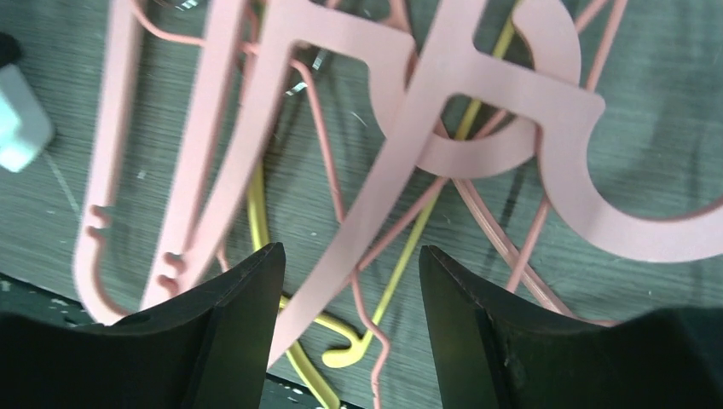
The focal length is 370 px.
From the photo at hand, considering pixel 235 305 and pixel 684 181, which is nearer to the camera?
pixel 235 305

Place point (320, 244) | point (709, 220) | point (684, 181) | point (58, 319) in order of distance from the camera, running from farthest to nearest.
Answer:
1. point (58, 319)
2. point (320, 244)
3. point (684, 181)
4. point (709, 220)

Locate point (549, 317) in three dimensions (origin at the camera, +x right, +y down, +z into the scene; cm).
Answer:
(4.0, 2.3, 7.7)

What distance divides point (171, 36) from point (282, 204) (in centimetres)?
10.7

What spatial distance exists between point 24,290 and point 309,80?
307 mm

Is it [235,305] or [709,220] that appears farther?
[709,220]

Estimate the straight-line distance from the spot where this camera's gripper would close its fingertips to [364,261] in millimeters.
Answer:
40

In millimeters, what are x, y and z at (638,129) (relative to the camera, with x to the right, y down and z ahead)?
(123, -35, 160)

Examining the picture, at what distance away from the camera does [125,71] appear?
7.94 inches

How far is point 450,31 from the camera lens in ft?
0.434

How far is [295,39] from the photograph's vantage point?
6.24 inches

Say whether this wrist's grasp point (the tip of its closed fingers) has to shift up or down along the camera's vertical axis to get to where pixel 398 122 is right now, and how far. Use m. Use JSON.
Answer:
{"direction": "up", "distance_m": 0.053}

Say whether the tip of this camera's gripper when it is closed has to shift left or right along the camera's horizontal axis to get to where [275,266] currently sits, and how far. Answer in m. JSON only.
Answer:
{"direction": "left", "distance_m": 0.027}

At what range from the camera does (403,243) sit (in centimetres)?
20.1

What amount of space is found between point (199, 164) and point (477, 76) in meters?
0.135

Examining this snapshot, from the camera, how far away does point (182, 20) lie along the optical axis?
0.674ft

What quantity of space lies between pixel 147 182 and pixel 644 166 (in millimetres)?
275

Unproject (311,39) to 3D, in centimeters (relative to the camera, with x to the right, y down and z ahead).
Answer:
(-1.9, -7.2, 15.6)

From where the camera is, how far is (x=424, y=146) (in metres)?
0.148

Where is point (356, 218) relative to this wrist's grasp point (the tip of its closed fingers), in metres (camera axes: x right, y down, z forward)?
(0.003, -0.014, 0.014)

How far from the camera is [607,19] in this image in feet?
0.503

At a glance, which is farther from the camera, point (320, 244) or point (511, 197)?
point (320, 244)

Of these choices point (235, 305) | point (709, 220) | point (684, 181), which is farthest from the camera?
point (684, 181)

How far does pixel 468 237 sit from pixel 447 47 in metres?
0.097

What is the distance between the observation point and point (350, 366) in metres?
0.228

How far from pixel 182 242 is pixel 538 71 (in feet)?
0.610

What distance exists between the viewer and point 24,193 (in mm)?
273
